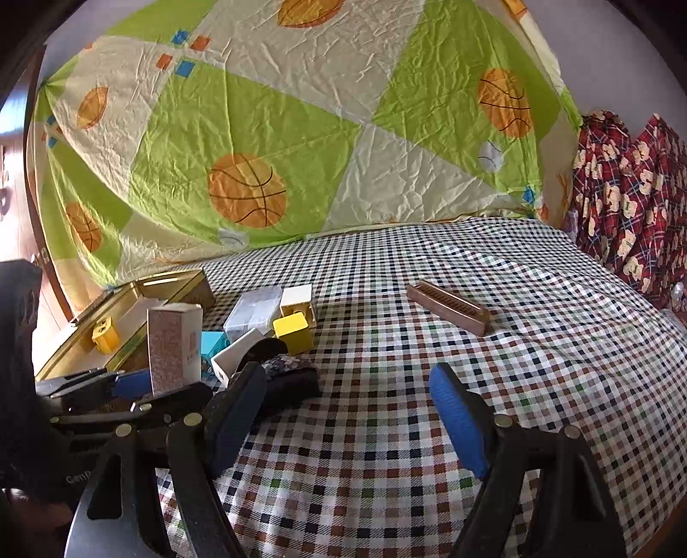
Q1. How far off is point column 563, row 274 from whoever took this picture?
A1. 0.264 m, roughly.

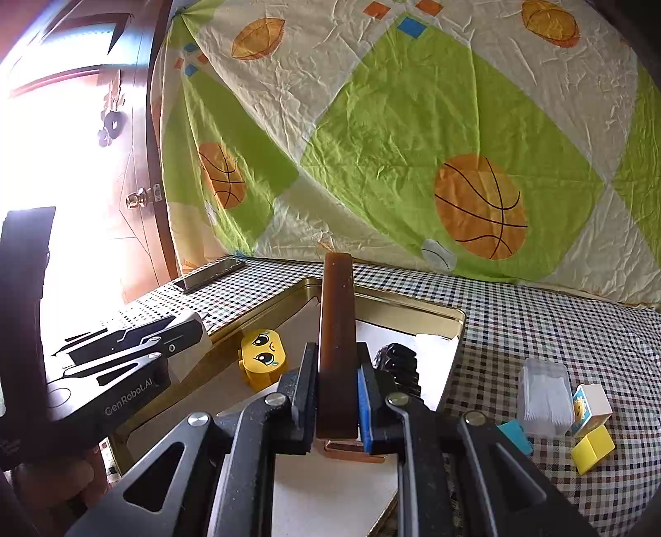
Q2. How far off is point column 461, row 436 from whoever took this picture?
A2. 0.060 m, roughly.

